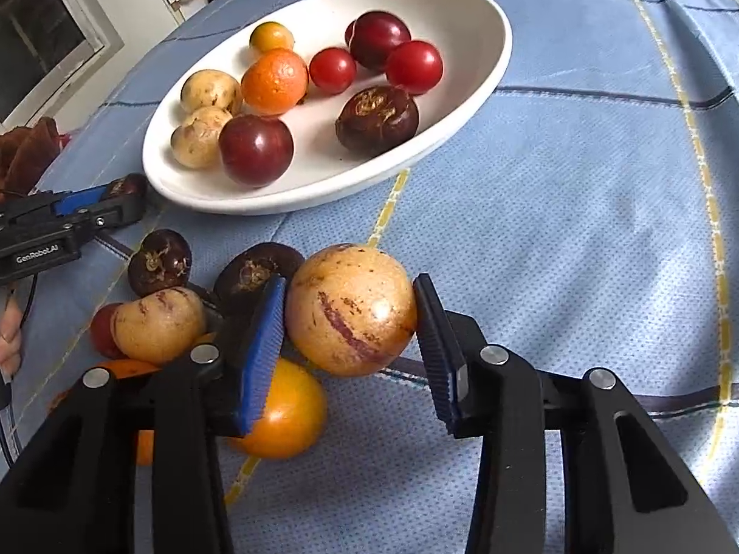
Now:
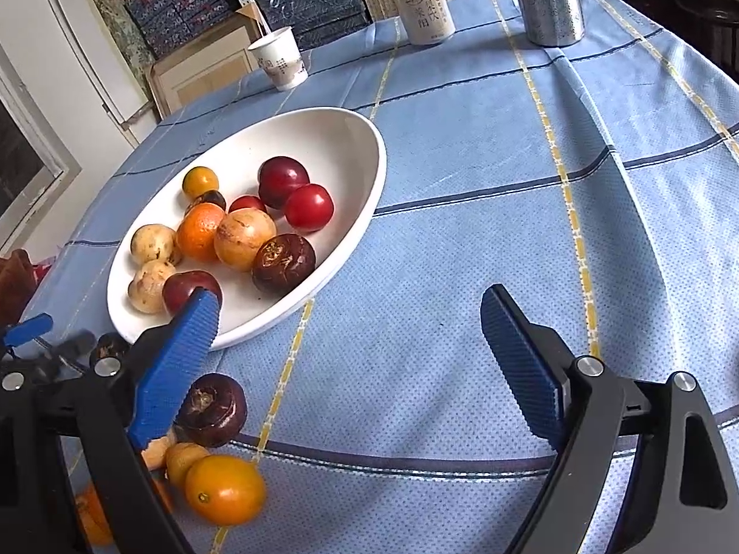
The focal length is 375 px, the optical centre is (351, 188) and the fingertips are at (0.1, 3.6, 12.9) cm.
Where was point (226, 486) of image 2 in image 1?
[276, 407]
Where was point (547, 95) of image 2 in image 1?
[661, 27]
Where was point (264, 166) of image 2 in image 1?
[359, 20]
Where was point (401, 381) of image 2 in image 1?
[521, 280]
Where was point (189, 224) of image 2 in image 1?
[258, 69]
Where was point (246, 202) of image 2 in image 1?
[333, 53]
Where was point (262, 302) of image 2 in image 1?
[345, 159]
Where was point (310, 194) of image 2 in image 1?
[418, 51]
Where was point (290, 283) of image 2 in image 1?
[385, 142]
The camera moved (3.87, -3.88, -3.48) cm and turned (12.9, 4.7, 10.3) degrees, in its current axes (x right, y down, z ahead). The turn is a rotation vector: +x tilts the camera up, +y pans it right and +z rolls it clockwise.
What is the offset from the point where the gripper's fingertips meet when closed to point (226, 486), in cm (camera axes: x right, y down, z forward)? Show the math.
Match in image 1: (276, 407)
Lens distortion: too large to triangulate
Depth by eye ≈ 11.4 cm
Right of the camera ≈ -5.3 cm
Down from the camera ≈ 12.6 cm
Offset = (right, down, depth) - fingertips = (-5.3, 12.6, 11.4) - (0.1, 3.6, 12.9) = (-5.4, 9.0, -1.5) cm
Between the fingers? no
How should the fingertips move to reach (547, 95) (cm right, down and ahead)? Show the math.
Match in image 1: (661, 27)
Lens distortion: too large to triangulate
Depth by eye ≈ 27.9 cm
Right of the camera ≈ 16.6 cm
Down from the camera ≈ -8.0 cm
Offset = (right, down, depth) - fingertips = (16.6, -8.0, 27.9) - (0.1, 3.6, 12.9) = (16.5, -11.6, 15.0) cm
Between the fingers? no
